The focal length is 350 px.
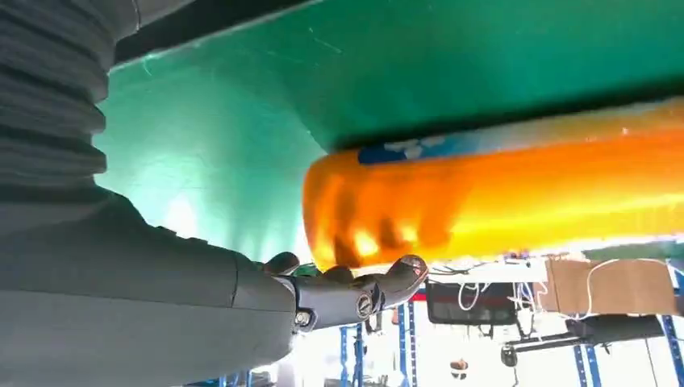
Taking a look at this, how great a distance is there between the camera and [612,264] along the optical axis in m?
0.74

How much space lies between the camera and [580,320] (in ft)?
2.59

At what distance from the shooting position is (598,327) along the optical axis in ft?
2.47

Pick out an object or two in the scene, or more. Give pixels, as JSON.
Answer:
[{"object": "bottle", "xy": [500, 194]}]
